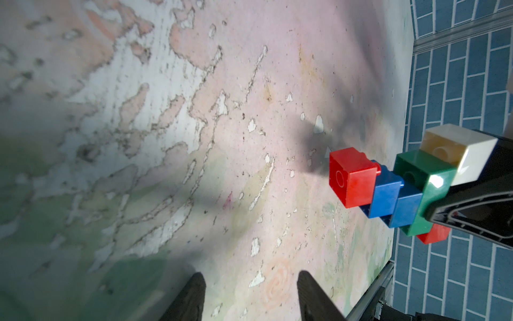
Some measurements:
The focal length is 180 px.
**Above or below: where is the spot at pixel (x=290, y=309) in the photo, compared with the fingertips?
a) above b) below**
b

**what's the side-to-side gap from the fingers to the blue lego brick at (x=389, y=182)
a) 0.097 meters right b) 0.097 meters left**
a

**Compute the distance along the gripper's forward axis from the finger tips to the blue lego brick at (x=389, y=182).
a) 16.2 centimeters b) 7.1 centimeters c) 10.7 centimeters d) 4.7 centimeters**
d

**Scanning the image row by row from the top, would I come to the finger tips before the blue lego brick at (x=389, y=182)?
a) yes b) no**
b

